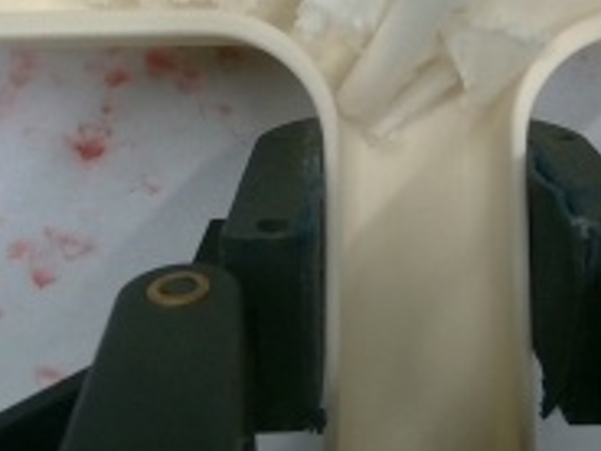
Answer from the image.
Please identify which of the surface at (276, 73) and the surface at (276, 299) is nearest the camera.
surface at (276, 299)
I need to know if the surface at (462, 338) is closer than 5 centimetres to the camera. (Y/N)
N
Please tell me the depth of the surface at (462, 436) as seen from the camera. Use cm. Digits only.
9.4
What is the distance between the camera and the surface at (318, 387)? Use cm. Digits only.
7.6
